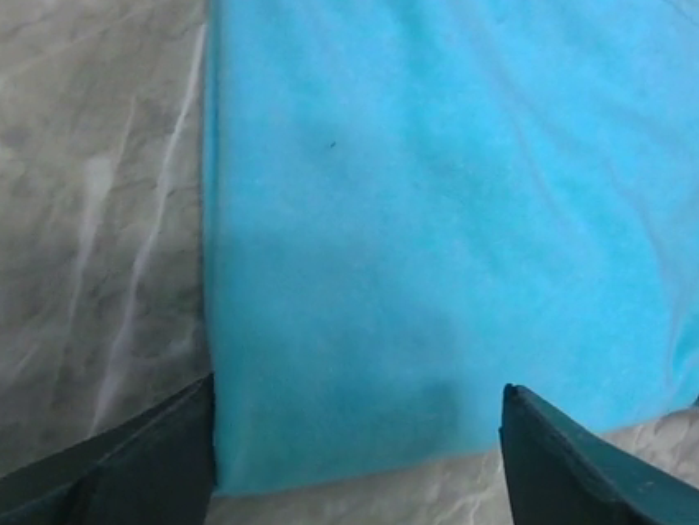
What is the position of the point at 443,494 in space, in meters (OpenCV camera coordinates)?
(0.029, 0.072, 0.193)

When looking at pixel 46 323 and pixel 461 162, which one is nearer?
pixel 46 323

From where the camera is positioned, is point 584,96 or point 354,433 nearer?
point 354,433

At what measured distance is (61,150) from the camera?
0.135 meters

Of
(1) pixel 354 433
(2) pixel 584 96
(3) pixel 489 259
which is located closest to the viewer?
(1) pixel 354 433

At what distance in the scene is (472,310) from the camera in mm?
178

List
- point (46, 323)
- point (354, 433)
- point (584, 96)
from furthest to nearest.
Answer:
1. point (584, 96)
2. point (354, 433)
3. point (46, 323)

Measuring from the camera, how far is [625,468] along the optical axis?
0.293 feet

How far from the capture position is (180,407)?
12.3 centimetres

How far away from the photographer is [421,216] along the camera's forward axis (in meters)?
0.170

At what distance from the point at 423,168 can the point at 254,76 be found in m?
0.048

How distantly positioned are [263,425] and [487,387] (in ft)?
0.227

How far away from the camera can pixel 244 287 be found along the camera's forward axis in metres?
0.148

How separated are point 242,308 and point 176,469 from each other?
0.041m

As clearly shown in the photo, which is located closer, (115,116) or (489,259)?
(115,116)

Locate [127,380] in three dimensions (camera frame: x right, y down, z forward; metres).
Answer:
(-0.049, 0.026, 0.142)

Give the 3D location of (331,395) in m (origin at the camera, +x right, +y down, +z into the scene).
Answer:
(-0.004, 0.033, 0.155)

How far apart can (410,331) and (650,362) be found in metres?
0.104

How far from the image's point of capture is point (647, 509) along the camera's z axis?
73mm

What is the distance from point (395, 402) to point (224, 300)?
0.052 metres

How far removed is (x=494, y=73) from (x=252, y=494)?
131 mm

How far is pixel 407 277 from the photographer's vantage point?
0.167 meters

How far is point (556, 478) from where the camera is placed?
95mm
